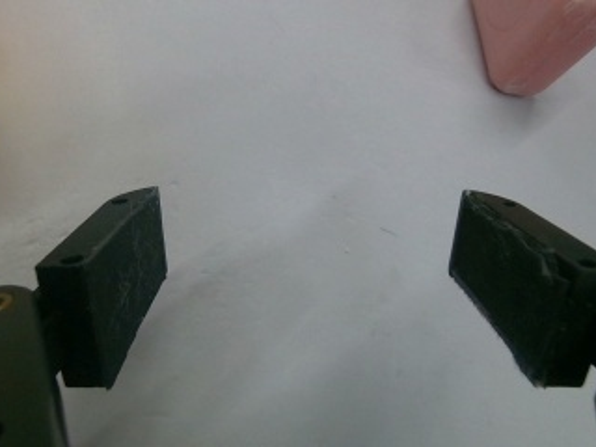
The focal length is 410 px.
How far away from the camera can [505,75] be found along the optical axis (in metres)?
0.190

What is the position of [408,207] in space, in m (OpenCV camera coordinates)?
(0.042, -0.006, 0.155)

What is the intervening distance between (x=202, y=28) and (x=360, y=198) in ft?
0.324

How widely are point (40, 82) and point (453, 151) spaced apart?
16.2 centimetres

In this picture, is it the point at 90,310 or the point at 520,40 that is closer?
the point at 90,310

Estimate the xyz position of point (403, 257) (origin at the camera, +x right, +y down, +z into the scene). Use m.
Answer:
(0.037, 0.012, 0.144)

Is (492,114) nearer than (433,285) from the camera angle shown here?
No

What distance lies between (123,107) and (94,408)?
0.326 ft

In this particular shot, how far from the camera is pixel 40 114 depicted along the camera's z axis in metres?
0.134

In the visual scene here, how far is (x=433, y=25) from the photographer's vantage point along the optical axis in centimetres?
21.0

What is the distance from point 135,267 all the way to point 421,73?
0.527ft

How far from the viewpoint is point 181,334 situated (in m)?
0.115

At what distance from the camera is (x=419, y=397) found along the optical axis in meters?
0.124

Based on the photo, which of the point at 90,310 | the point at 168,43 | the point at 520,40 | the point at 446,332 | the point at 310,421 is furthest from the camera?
the point at 520,40

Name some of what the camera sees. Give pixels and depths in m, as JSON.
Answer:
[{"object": "pink block", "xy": [548, 43], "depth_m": 0.170}]

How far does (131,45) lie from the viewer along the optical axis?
156mm

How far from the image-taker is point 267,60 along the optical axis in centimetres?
17.0

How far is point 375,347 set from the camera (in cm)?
12.8
